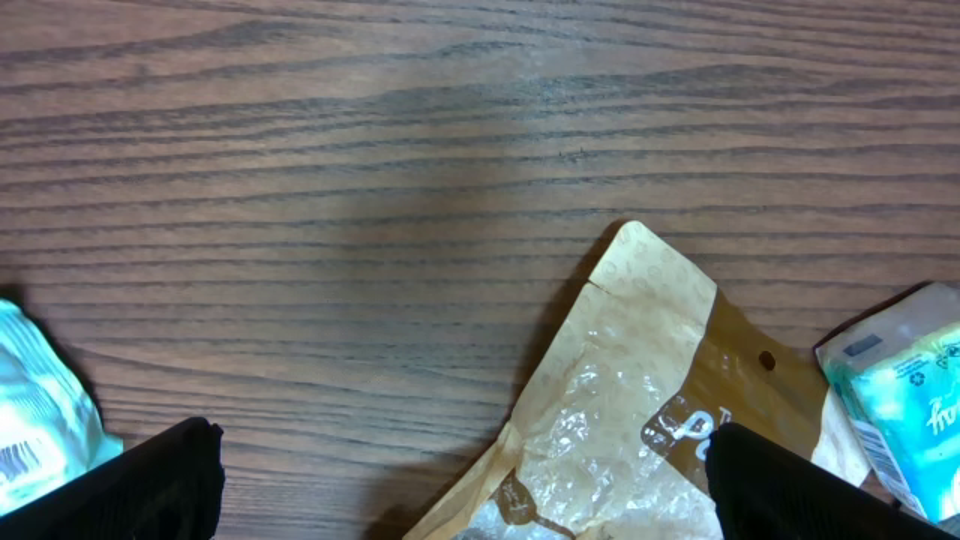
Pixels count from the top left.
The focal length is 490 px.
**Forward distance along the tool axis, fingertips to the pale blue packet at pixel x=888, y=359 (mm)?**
66mm forward.

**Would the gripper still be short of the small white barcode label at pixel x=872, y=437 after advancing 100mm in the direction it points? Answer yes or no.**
No

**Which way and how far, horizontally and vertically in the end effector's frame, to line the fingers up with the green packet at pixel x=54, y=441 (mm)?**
To center the green packet at pixel x=54, y=441 on the tool axis, the gripper moves 155mm left and 60mm down.

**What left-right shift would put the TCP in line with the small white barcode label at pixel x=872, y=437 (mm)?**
Should be 147mm right.

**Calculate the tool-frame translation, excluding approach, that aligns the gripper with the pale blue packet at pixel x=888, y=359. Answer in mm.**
It's 141mm right and 26mm down in the gripper's frame.

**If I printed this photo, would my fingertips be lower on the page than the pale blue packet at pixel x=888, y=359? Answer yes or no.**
Yes.

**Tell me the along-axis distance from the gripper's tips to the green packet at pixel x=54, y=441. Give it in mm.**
62mm ahead.

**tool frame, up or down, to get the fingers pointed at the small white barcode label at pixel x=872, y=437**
Move down.

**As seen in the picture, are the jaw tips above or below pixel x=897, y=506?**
In the picture, the jaw tips are above pixel x=897, y=506.

